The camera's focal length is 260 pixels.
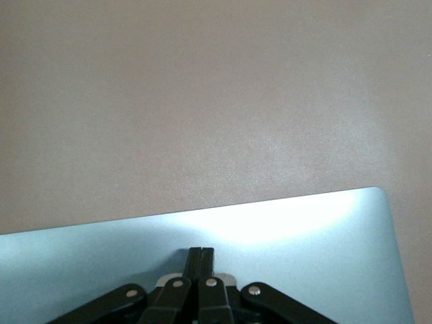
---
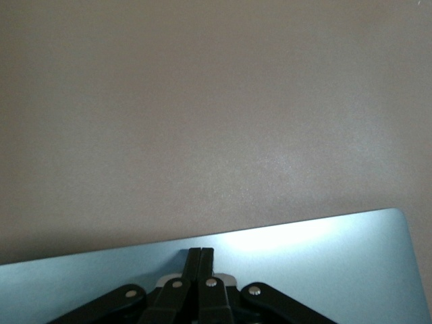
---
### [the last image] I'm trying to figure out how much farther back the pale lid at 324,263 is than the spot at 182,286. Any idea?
It's 73 millimetres deeper.

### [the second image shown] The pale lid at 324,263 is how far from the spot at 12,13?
Roughly 295 millimetres in a straight line.

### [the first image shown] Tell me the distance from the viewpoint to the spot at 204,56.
Roughly 211 millimetres.

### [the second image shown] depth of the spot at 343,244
It's roughly 193 millimetres from the lens.

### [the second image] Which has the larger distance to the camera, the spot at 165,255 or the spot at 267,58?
The farther one is the spot at 267,58.

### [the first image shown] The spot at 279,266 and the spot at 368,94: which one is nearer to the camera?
The nearer one is the spot at 279,266.

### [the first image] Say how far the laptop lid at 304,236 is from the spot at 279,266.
~30 millimetres

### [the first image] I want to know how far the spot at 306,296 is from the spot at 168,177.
Straight line: 132 millimetres.

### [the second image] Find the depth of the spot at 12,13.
Estimated at 194 millimetres.

